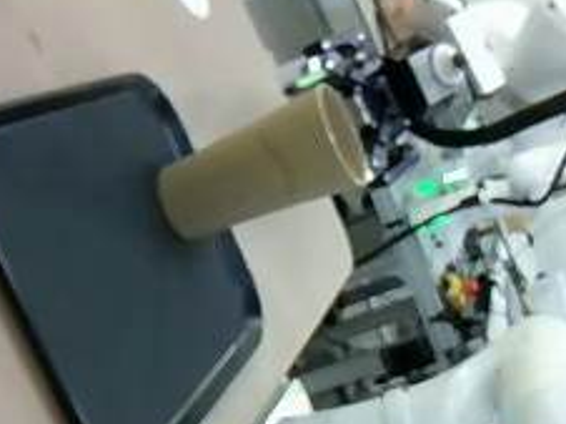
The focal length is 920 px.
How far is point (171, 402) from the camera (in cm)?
66.4
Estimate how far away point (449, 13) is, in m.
0.804
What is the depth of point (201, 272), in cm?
77.7
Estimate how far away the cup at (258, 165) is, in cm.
72.5
